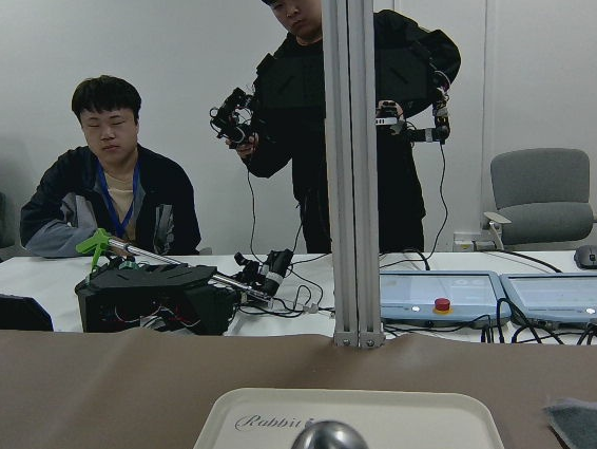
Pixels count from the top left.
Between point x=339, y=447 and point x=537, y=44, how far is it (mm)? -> 2688 mm
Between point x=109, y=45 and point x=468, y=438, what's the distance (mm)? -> 2741 mm
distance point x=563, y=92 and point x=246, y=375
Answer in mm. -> 2415 mm
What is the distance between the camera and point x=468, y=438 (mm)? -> 505 mm
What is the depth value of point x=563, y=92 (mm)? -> 2436 mm
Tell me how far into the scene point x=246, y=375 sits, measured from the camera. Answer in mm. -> 648 mm
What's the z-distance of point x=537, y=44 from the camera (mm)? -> 2393 mm
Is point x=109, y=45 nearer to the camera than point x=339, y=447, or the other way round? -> Point x=339, y=447
